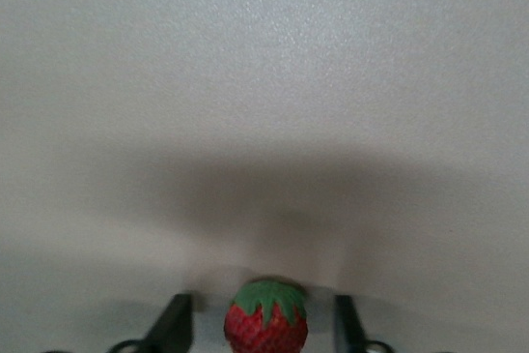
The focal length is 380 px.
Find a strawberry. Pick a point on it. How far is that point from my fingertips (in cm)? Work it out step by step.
Where the fingertips would meet: at (262, 313), depth ≈ 16.4 cm
Strawberry: at (266, 331), depth ≈ 13.2 cm
Forward = object depth - fingertip depth = 13.2 - 16.4 = -3.2 cm
Right of the fingertips ≈ 0.4 cm
Down from the fingertips ≈ -0.6 cm
Distance = sqrt(forward^2 + right^2 + down^2) = sqrt((-3.2)^2 + 0.4^2 + (-0.6)^2) = 3.3 cm
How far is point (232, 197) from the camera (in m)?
0.144
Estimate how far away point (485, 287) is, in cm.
15.0
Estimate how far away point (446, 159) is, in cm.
14.0
